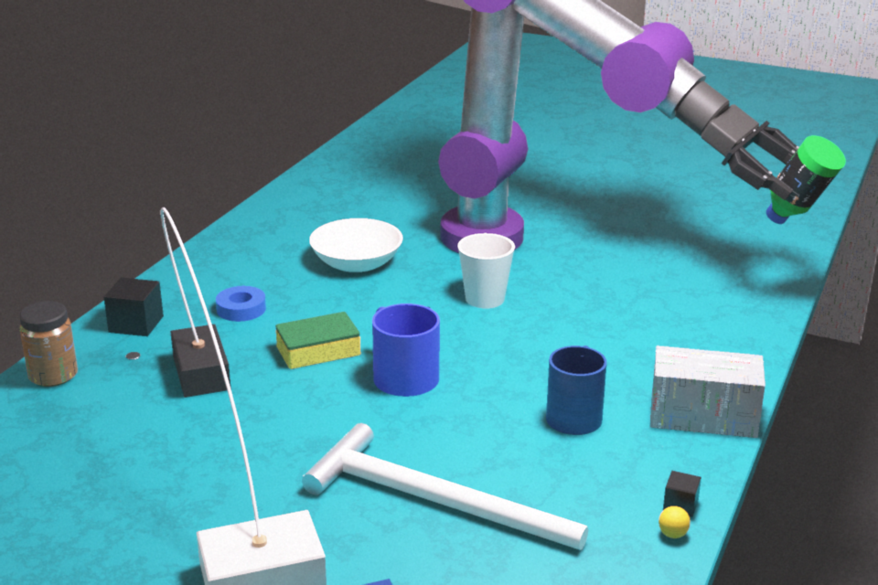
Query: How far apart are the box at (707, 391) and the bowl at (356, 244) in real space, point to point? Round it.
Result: roughly 0.6 m
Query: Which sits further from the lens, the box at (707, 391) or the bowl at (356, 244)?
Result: the bowl
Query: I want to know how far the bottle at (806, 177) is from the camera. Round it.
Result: roughly 1.6 m
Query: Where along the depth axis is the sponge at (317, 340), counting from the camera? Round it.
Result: roughly 1.6 m
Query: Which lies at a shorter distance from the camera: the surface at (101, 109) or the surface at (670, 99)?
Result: the surface at (670, 99)
